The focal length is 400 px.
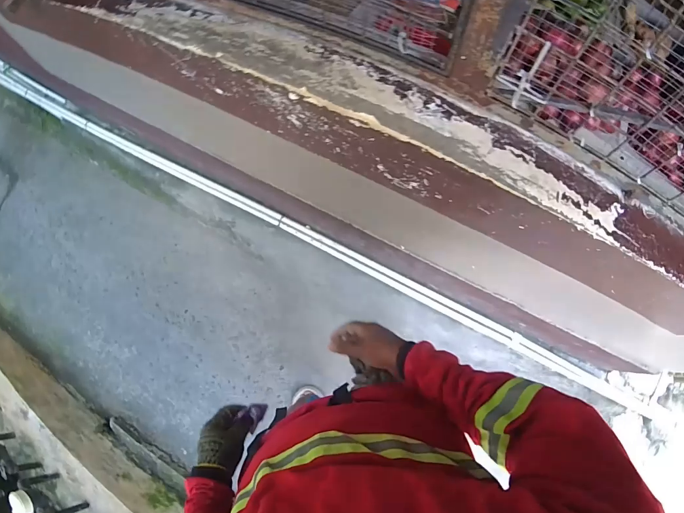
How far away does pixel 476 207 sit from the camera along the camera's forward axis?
21.26 inches

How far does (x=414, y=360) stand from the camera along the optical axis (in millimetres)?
546

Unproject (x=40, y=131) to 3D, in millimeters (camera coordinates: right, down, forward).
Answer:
(-1610, -615, 1623)

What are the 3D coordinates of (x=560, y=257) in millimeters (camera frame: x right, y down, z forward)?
(325, 9, 539)

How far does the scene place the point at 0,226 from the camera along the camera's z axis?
158.1 centimetres

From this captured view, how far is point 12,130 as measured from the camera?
66.07 inches

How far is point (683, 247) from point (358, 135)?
49.8 centimetres

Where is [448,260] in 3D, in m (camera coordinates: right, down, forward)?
(0.274, 0.013, 1.023)

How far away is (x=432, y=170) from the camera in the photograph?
1.663 ft

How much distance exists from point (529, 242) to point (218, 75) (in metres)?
0.52

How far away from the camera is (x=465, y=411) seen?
470mm

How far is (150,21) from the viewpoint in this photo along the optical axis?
1.602ft

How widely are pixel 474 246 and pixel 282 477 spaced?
2.485 feet

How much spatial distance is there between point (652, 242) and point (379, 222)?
2.271 ft

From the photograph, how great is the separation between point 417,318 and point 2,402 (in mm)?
1748

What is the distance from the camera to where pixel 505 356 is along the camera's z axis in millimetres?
1304

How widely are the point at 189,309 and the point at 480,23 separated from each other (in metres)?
1.43

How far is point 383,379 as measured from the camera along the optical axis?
0.63m
